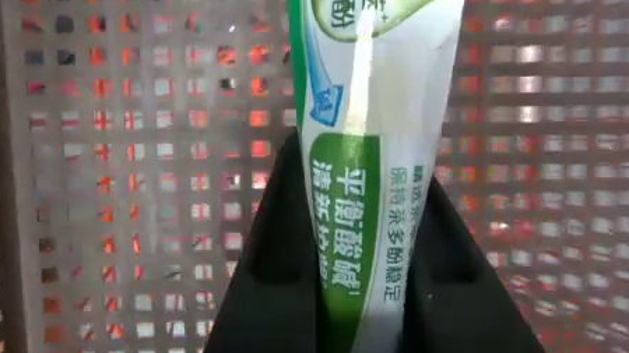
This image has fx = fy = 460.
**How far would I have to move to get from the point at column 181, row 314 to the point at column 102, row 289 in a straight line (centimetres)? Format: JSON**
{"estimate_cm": 3.1}

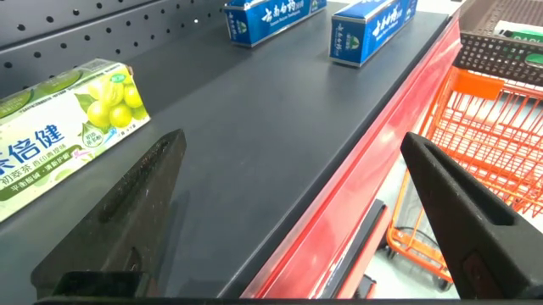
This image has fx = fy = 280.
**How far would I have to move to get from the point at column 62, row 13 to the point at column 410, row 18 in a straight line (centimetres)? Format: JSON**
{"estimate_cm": 41.0}

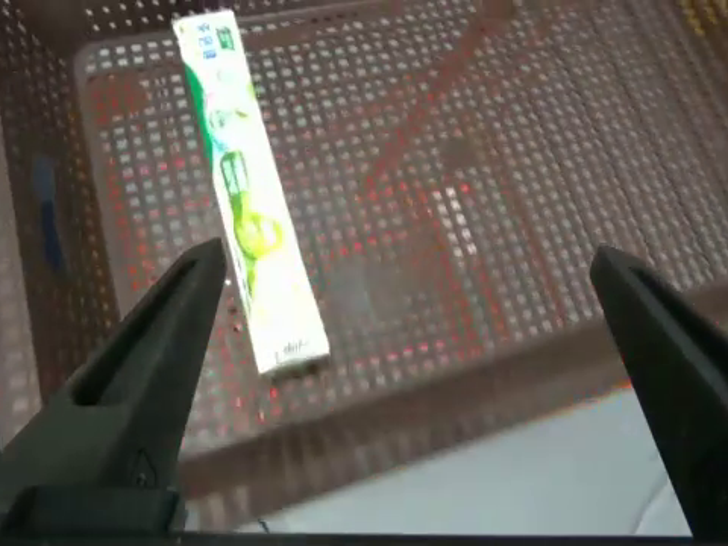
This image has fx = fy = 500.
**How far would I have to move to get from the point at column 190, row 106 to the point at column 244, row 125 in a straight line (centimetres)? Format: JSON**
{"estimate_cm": 6.4}

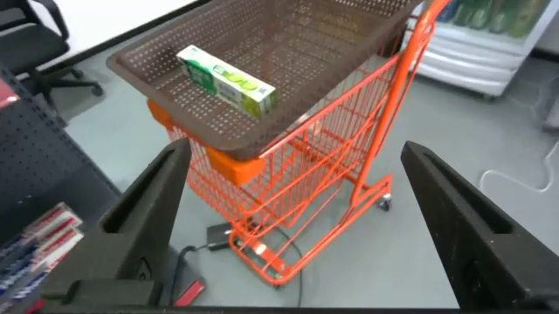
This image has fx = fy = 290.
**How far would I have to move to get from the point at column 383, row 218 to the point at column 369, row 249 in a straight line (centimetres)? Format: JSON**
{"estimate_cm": 14.9}

